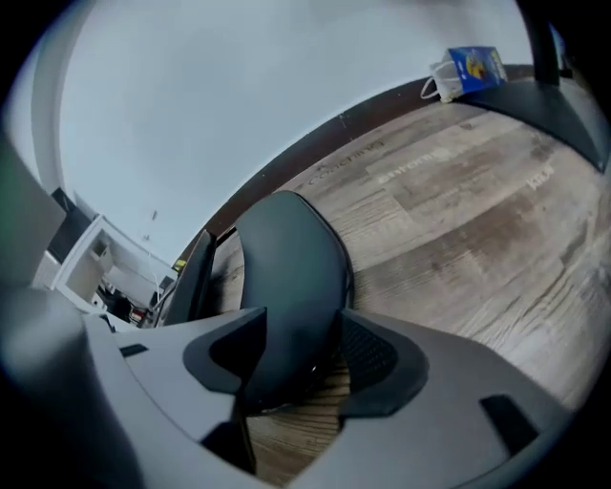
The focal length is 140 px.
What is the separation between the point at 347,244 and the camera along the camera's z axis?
0.613ft

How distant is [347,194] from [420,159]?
0.145 m

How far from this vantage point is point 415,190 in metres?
0.163

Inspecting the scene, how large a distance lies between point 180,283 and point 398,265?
0.280 meters

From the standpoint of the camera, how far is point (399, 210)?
0.541ft

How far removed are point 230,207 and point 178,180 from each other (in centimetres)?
24.9

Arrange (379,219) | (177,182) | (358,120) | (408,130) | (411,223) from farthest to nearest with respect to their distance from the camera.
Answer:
(177,182)
(358,120)
(408,130)
(379,219)
(411,223)

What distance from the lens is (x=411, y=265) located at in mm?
123

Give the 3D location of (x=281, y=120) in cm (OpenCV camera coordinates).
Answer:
(-6.4, -34.9, 34.1)

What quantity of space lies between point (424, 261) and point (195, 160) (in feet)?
2.142

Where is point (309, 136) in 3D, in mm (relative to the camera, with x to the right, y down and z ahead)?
(19, -314, 372)

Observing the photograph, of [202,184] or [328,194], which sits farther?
[202,184]

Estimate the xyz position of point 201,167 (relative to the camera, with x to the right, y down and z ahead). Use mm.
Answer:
(-365, -267, 421)

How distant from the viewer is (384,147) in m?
0.262

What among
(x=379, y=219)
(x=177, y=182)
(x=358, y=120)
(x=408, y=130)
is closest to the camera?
(x=379, y=219)

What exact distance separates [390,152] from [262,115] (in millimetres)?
358

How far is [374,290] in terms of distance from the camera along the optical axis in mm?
133

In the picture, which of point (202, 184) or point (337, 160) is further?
point (202, 184)

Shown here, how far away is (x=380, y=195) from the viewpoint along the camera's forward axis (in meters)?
0.199

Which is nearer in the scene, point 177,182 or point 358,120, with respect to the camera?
point 358,120

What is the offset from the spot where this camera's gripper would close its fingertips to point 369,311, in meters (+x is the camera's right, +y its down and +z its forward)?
(0.071, 0.015, 0.017)

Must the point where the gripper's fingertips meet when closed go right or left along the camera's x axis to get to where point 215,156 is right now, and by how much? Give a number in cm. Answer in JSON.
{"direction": "left", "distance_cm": 29.0}

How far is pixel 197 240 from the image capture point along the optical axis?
0.677 metres

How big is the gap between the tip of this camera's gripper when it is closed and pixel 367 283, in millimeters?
84

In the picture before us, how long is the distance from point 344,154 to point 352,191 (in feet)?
0.618

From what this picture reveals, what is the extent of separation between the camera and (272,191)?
502 mm
